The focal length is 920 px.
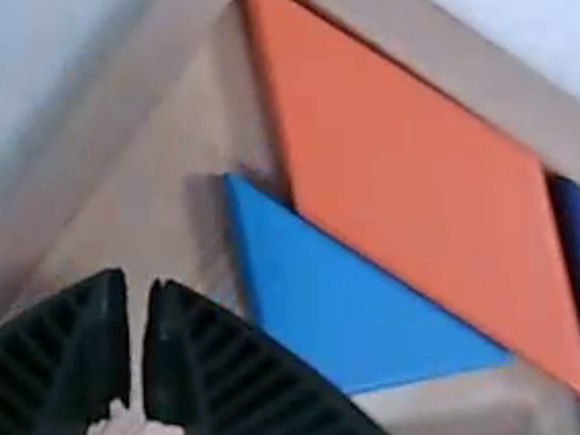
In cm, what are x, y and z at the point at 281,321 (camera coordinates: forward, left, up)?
(13.0, 0.1, -1.4)

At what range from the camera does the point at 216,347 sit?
108mm

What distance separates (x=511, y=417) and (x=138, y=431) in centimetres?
5.3

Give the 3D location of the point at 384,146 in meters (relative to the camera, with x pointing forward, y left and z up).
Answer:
(0.129, -0.013, 0.010)

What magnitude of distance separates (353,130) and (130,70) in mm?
32

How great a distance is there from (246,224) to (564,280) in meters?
0.04

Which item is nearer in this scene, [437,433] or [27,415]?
[27,415]

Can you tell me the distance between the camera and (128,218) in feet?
0.42

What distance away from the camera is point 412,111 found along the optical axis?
5.07 inches

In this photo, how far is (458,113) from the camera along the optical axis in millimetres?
130

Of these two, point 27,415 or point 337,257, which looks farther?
point 337,257

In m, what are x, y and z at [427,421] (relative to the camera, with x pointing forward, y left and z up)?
(0.138, -0.019, -0.029)

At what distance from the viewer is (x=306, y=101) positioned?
12.7 cm

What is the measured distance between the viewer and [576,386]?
0.13 m

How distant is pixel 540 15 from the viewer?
0.13 m

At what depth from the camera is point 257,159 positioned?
0.433ft

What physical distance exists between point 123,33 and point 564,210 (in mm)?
66

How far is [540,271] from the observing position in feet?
0.43

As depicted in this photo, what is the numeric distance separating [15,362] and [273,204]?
4.3cm

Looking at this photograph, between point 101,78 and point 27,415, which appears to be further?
point 101,78

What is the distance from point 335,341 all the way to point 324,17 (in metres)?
0.04
